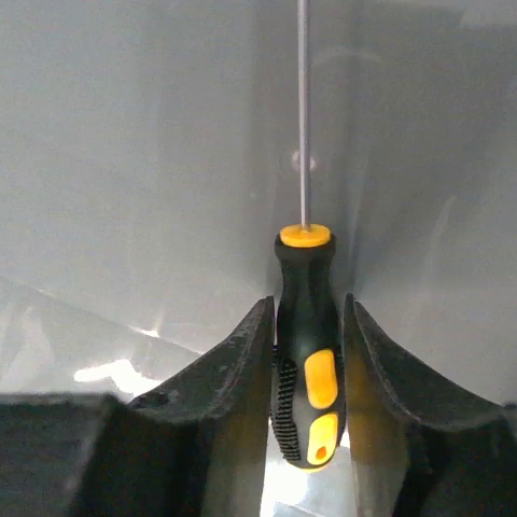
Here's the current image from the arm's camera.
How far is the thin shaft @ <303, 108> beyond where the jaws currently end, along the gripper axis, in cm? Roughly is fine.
That'd be 4 centimeters.
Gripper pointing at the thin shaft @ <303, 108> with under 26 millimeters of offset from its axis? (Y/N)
N
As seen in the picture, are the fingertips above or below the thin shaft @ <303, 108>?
The fingertips appear below the thin shaft @ <303, 108> in the picture.
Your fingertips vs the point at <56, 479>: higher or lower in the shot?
The fingertips are higher in the shot.
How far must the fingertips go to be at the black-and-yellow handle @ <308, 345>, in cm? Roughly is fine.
Close to 2 centimeters.
